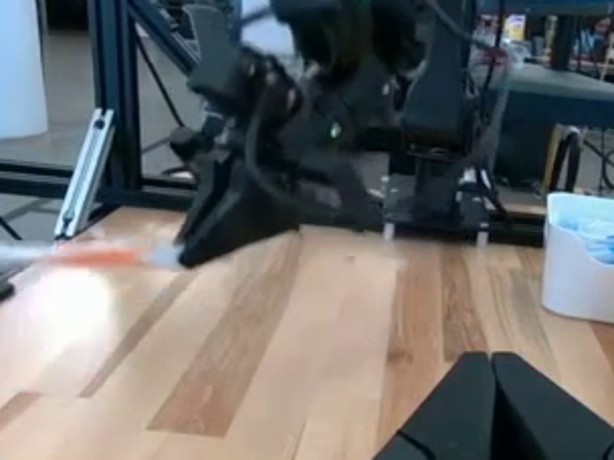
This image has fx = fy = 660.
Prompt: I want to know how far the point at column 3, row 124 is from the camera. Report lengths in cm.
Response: 401 centimeters

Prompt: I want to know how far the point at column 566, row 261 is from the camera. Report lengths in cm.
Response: 55 centimeters

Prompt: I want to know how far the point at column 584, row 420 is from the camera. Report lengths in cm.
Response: 7 centimeters

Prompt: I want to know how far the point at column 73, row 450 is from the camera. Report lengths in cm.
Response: 38 centimeters

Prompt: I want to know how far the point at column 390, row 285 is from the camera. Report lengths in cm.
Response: 61 centimeters

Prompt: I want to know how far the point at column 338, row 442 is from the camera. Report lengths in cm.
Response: 39 centimeters

